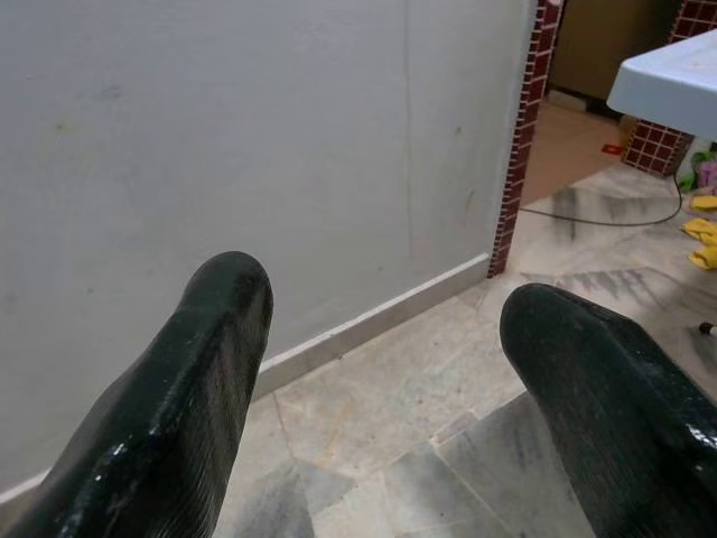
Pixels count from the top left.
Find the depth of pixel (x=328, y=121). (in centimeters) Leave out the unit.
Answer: 79.7
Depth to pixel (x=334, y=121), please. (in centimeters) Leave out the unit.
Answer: 80.3
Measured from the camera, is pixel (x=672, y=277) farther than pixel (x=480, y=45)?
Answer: yes
